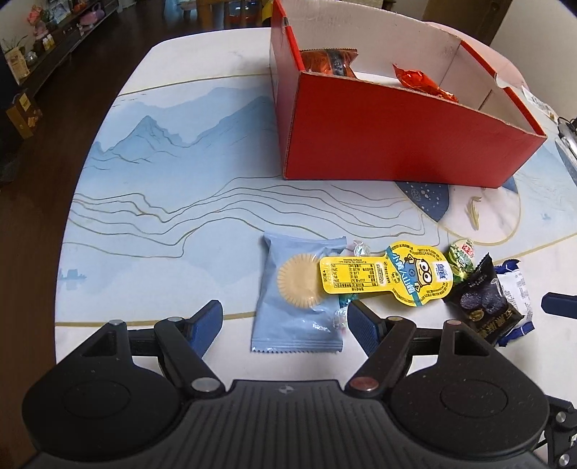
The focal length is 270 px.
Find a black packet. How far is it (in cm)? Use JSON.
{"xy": [479, 303], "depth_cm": 17.4}
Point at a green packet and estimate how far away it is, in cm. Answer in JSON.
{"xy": [461, 260], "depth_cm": 20.0}
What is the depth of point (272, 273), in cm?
18.3
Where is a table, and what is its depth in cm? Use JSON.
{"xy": [162, 180], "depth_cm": 22.4}
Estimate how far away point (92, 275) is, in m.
0.181
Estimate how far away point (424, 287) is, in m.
0.188
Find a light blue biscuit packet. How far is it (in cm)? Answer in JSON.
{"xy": [296, 318], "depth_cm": 17.6}
